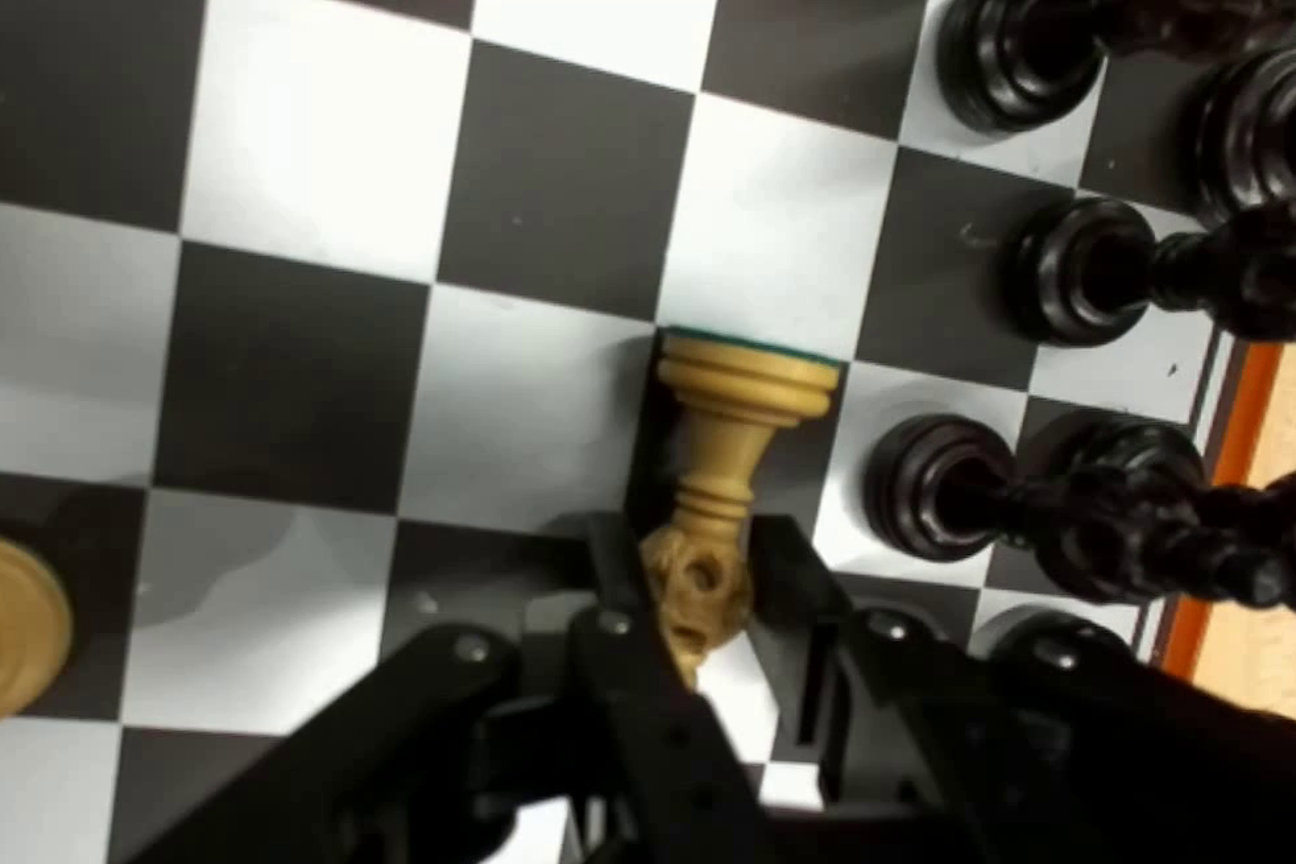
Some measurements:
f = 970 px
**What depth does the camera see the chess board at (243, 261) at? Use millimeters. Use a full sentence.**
The z-distance from the camera to the chess board at (243, 261) is 151 mm.

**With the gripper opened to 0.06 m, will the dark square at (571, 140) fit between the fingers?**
yes

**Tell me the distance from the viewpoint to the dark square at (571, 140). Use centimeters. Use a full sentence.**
Measured from the camera, the dark square at (571, 140) is 16.0 cm away.

